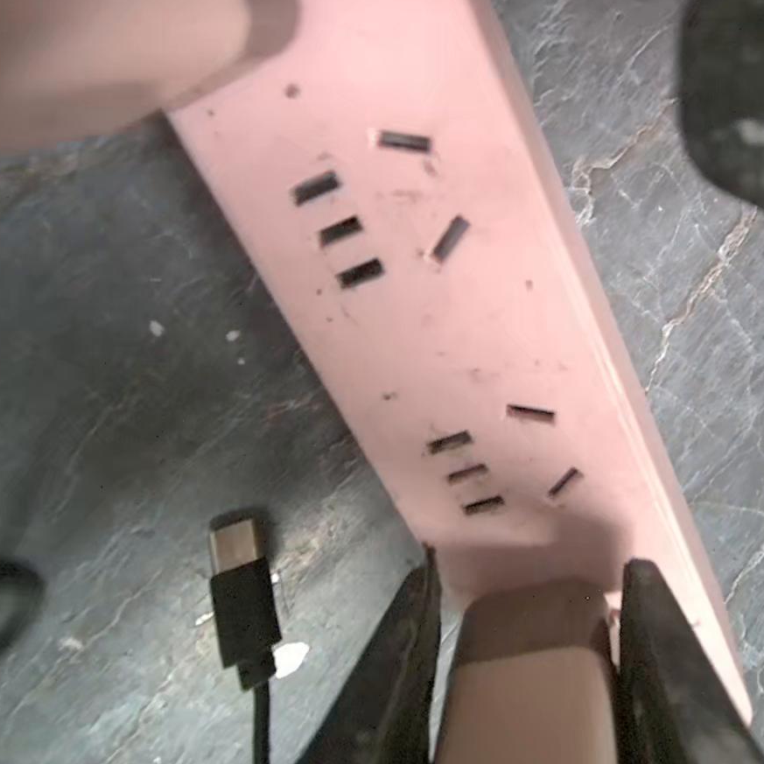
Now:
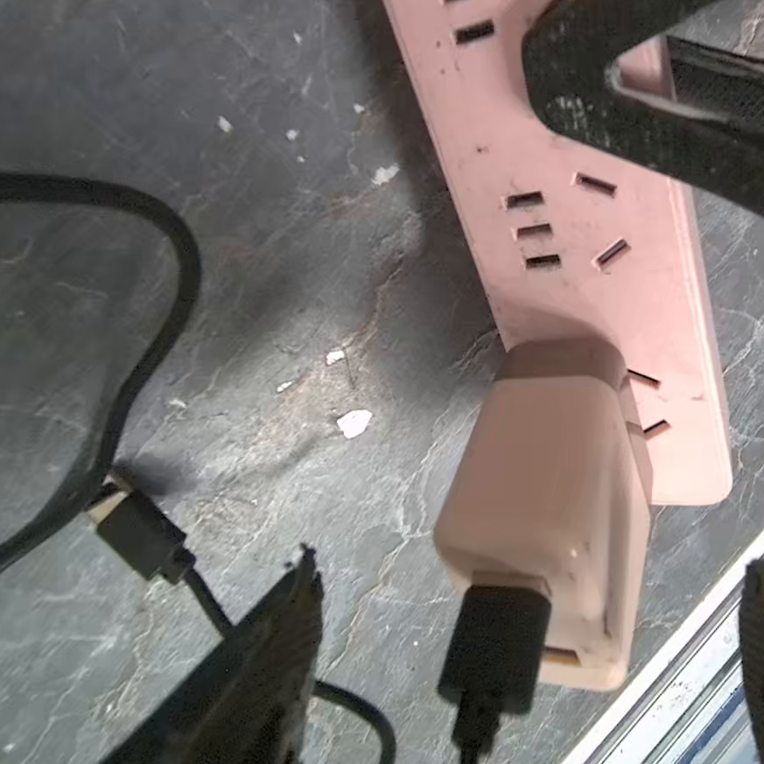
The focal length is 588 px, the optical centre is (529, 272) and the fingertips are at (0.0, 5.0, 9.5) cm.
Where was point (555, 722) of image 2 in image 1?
out of view
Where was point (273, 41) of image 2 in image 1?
[217, 239]
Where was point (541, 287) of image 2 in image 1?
[487, 533]
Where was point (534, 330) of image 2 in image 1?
[489, 582]
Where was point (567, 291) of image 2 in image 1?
[520, 532]
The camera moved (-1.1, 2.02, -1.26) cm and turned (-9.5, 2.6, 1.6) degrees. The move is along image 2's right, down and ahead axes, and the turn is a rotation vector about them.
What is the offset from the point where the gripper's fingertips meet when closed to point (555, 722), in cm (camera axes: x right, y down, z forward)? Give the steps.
In image 1: out of view, so can't triangulate
Depth ≈ 20.2 cm
Right of the camera ≈ 0.9 cm
Down from the camera ≈ 14.5 cm
From the fingertips = (right, down, depth) − fingertips = (0.9, 14.5, 20.2) − (0.0, 5.0, 9.5) = (0.9, 9.5, 10.7) cm
Is that point where the fingertips would close? no
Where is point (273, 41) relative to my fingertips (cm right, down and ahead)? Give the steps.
In image 1: (217, 239)
Lens distortion: small, but non-square pixels can throw off triangulation
Depth ≈ 11.0 cm
Right of the camera ≈ -4.8 cm
Down from the camera ≈ -4.0 cm
From the fingertips = (right, down, depth) − fingertips = (-4.8, -4.0, 11.0) − (0.0, 5.0, 9.5) = (-4.8, -9.0, 1.5) cm
Is that point where the fingertips would close? no
